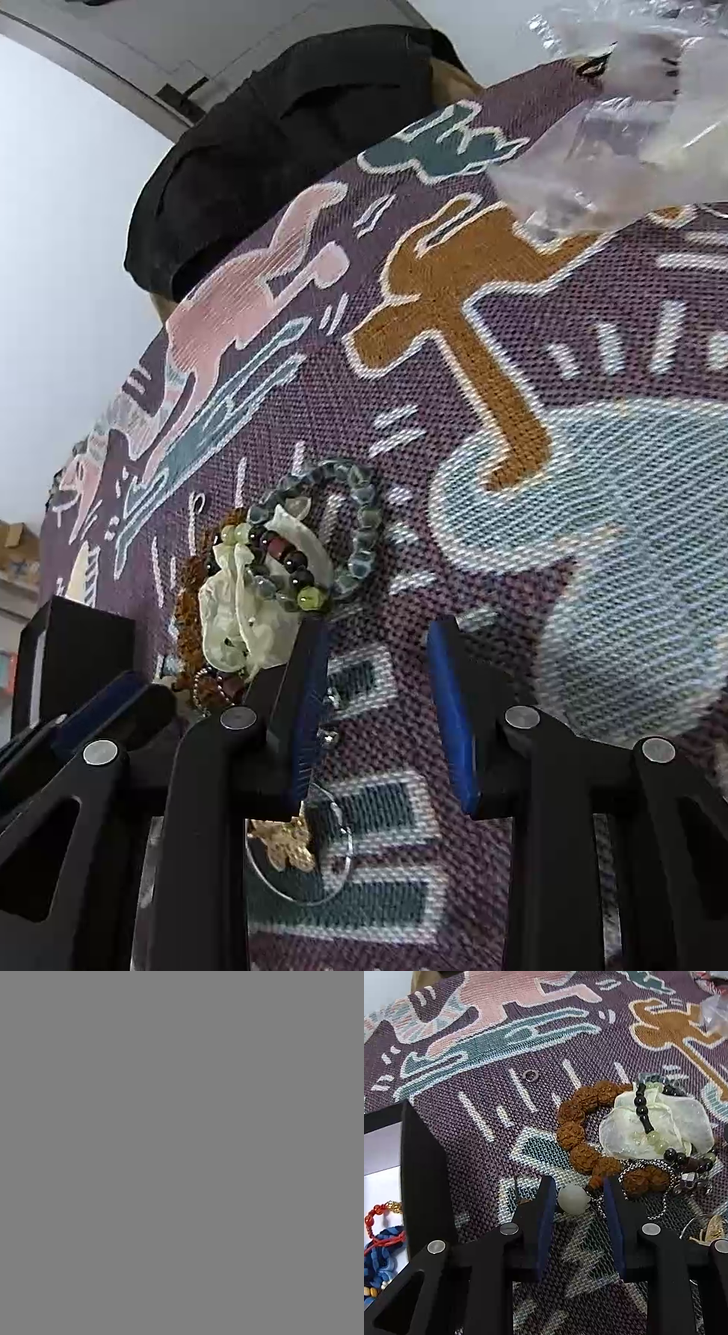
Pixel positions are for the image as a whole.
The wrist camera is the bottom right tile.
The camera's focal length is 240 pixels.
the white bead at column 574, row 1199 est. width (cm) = 1.7
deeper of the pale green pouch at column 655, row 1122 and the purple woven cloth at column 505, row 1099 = purple woven cloth
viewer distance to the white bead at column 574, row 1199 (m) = 0.125
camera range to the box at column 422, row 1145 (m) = 0.114
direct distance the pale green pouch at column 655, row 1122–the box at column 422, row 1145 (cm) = 13.8
